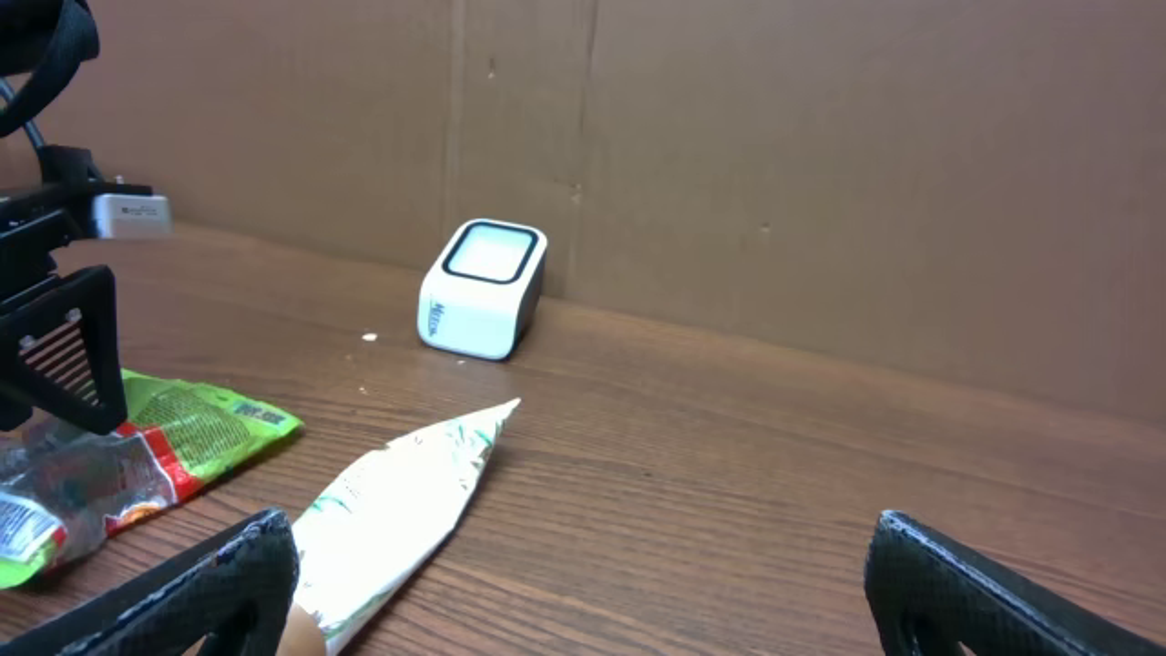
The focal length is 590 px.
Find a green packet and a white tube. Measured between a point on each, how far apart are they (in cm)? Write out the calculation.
Green packet: pixel (95, 481), depth ≈ 30.1 cm
White tube: pixel (370, 529), depth ≈ 28.6 cm
Offset in the image plane ≈ 14.8 cm
Depth offset = 30.1 - 28.6 = 1.5 cm
Total distance = √(offset in the image plane² + depth offset²) = √(14.8² + 1.5²) = 14.9 cm
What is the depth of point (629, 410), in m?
0.473
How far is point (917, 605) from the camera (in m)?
0.081
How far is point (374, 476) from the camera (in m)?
0.310
